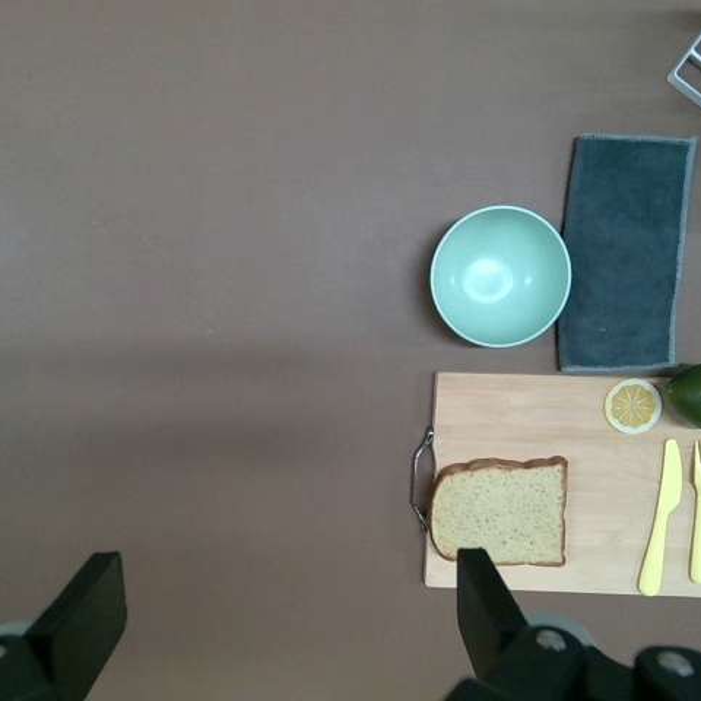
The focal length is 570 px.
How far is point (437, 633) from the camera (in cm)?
62.9
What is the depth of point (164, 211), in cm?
58.3
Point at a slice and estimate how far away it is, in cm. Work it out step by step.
Pixel: (503, 507)
Edge pixels: (430, 507), (564, 511)
Size in pixels = √((564 - 430)² + (511 - 507)²) = 134 px
True size ≈ 14.2 cm
Depth = focal length · true size / size in pixels = 570 · 14.2 / 134 = 60.4 cm
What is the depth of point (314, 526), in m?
0.618
